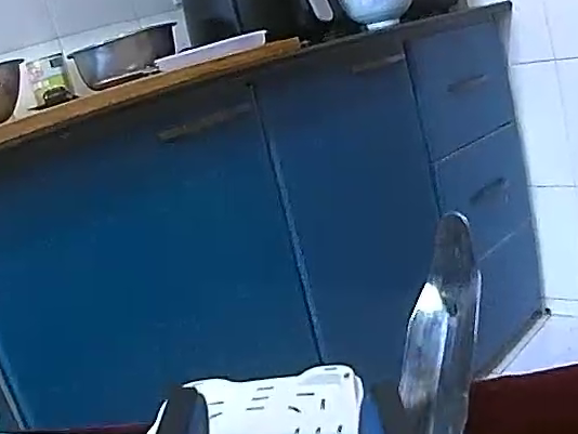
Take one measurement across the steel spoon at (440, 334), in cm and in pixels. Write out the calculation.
Real size ≈ 1.9 cm
Edges: (407, 330), (476, 340)
Size in the image = √((476 − 407)² + (340 − 330)²) = 70 px
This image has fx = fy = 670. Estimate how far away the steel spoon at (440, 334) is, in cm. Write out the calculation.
Depth = focal length × real size ÷ size in the image = 670 × 1.9 ÷ 70 = 18.2 cm
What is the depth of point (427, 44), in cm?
121.7
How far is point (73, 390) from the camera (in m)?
0.76
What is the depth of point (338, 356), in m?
1.08
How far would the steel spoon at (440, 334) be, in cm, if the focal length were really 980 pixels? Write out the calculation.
Depth = focal length × real size ÷ size in the image = 980 × 1.9 ÷ 70 = 26.6 cm
